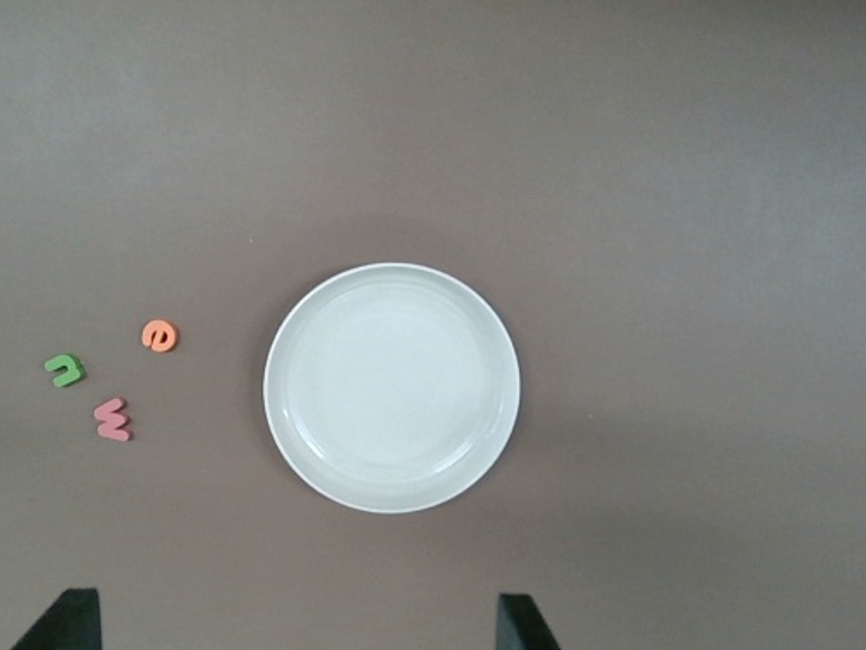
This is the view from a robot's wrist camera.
Input: Measure the width of the plate at (392, 368) from the image. In centimeters, please.
Output: 19.8cm wide.
Input: Range to the plate at (392, 368), in centimeters?
Output: Roughly 53.9cm from the viewpoint.
